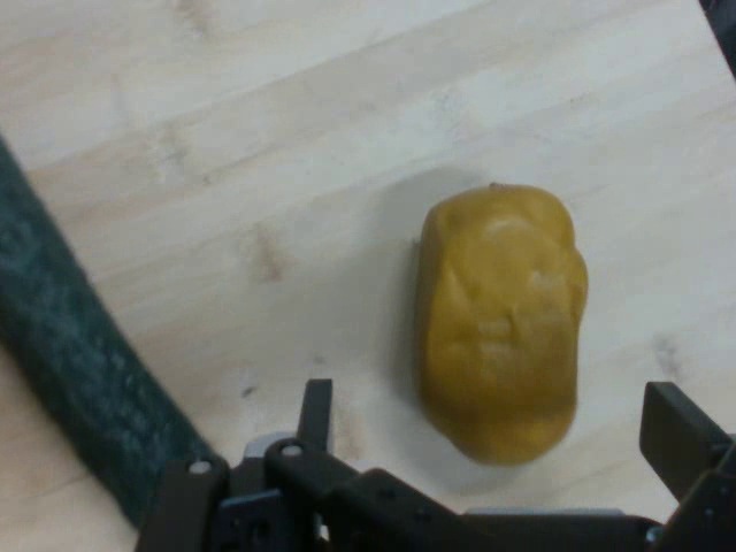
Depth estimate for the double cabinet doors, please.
No double cabinet doors in view, so I can't say.

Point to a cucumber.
(81, 369)

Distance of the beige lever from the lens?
This photo doesn't show any beige lever.

